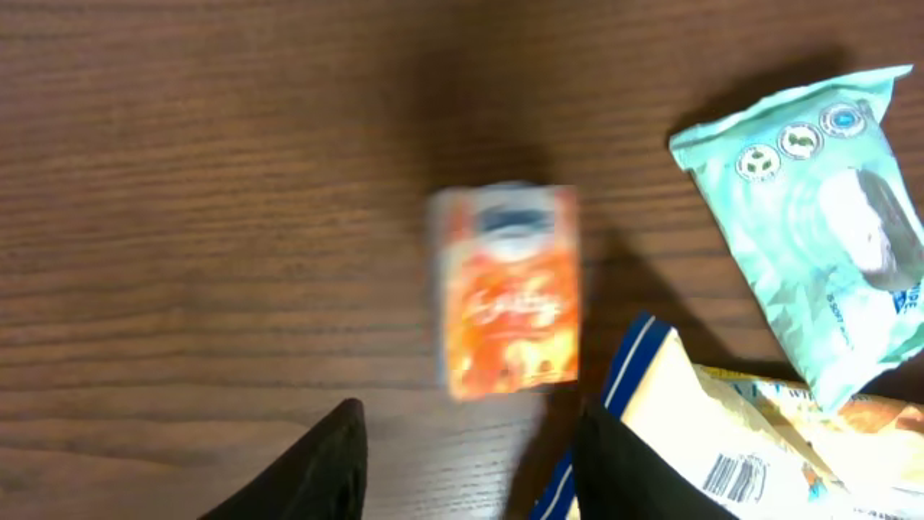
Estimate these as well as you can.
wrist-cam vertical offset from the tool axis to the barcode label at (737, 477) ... Down: 2.2 inches
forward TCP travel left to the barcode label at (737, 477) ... 1.3 inches
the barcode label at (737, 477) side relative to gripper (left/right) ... Right
